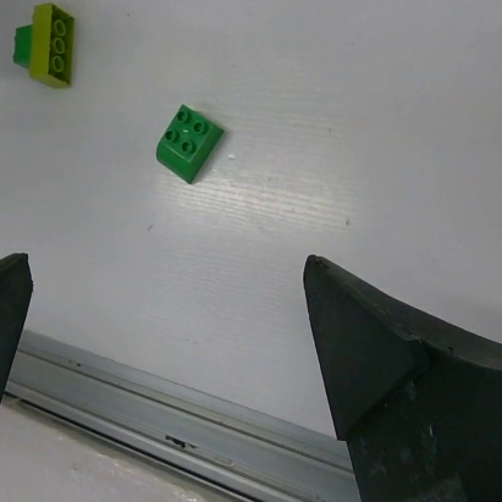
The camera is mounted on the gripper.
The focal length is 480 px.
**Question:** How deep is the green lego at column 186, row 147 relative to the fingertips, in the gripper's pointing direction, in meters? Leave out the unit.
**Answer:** 0.172

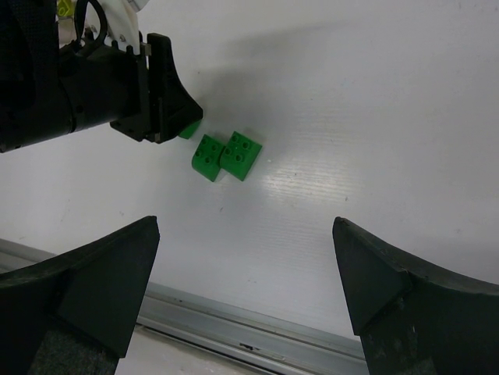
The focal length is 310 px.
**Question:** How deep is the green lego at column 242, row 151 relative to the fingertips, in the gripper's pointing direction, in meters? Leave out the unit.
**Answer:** 0.165

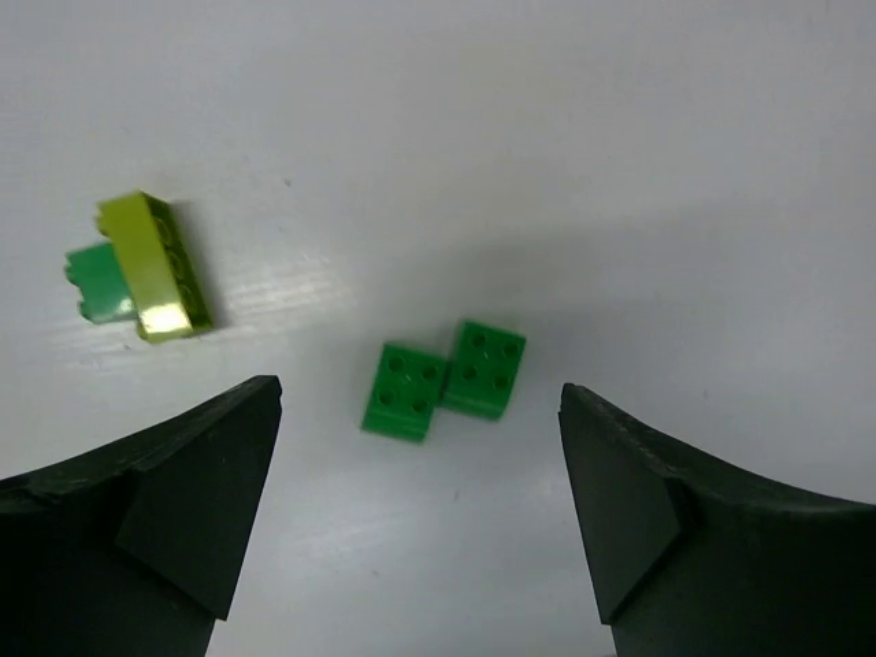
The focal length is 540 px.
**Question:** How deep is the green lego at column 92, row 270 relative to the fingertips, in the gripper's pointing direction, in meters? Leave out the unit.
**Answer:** 0.082

